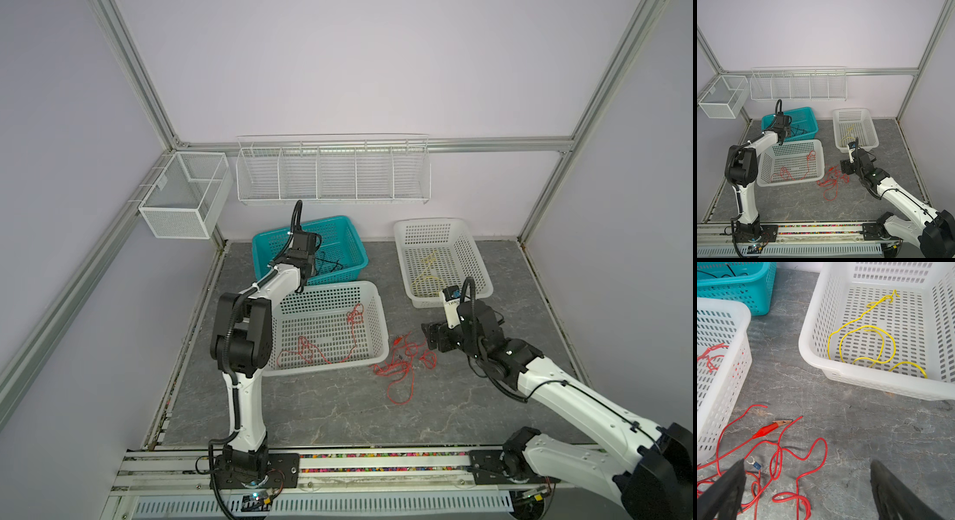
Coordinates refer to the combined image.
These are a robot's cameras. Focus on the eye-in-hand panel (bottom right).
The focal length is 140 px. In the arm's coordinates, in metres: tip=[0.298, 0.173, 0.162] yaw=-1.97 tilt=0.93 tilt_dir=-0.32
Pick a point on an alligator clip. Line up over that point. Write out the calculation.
Alligator clip: at (766, 429)
Going straight down, the gripper lands at: (815, 464)
Error right in the image ~ -0.078 m
Error up in the image ~ 0.049 m
Image right, in the arm's axes = (cos(yaw), sin(yaw)) = (cos(-1.97), sin(-1.97)) = (-0.389, -0.921)
Image up, in the arm's axes = (-sin(yaw), cos(yaw)) = (0.921, -0.389)
Move = error right * image right + error up * image up = -0.078 * (-0.389, -0.921) + 0.049 * (0.921, -0.389) = (0.075, 0.053) m
New position = tip + move = (0.298, 0.173) + (0.075, 0.053) = (0.373, 0.226) m
Length of the move = sqrt(0.075**2 + 0.053**2) = 0.092 m
Lined up already (within 0.02 m)? 0.092 >= 0.02, so no
